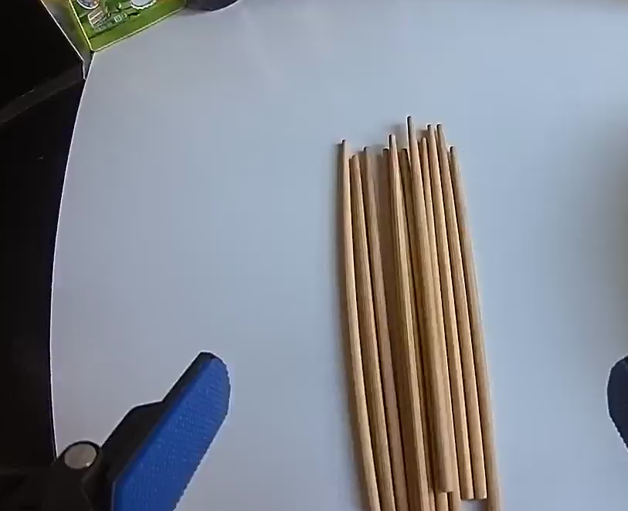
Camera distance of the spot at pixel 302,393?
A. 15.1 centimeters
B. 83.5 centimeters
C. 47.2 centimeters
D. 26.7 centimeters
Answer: D.
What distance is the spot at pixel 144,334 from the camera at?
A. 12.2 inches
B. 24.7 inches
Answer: A.
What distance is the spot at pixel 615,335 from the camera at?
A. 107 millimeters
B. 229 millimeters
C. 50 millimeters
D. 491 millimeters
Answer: B.
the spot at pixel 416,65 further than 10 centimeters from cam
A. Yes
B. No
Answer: A.
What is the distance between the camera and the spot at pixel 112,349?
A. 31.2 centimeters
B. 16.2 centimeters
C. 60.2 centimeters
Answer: A.
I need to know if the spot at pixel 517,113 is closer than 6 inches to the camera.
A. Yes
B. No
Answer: B.
